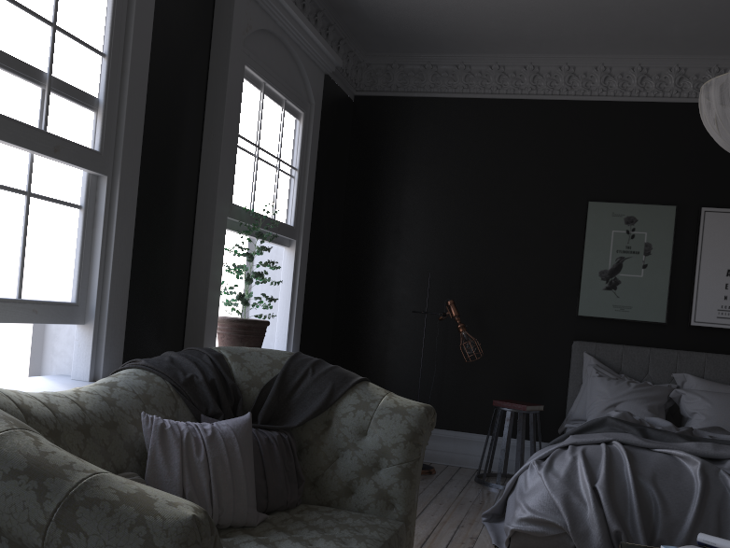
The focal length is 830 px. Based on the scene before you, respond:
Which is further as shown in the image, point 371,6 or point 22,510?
point 371,6

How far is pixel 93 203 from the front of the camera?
3974mm

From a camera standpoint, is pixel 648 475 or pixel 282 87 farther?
pixel 282 87

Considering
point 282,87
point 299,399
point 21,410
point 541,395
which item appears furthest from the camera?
point 541,395

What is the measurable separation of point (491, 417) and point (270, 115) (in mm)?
3598

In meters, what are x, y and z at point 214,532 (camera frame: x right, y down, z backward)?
(-0.31, 0.52, -1.65)

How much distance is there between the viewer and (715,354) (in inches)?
285

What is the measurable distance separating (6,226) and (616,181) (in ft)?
18.8

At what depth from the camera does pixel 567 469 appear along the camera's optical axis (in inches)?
197

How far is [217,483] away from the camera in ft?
10.5

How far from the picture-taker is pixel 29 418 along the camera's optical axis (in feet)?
8.66

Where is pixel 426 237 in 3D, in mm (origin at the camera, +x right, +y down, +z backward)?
(592, -350, -8065)

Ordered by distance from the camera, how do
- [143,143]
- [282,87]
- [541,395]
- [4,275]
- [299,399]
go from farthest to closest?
[541,395]
[282,87]
[143,143]
[299,399]
[4,275]

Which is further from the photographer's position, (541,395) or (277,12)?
(541,395)

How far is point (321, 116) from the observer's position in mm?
7404

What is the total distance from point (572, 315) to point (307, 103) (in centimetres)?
311

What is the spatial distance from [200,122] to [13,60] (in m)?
1.84

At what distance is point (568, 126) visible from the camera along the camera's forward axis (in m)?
7.82

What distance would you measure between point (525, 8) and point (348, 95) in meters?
2.05

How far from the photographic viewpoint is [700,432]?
612 centimetres

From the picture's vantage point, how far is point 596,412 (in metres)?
6.82

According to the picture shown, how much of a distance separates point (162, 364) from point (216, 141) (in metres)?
1.90

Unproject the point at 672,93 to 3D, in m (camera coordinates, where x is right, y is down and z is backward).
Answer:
(2.76, -1.61, -7.56)
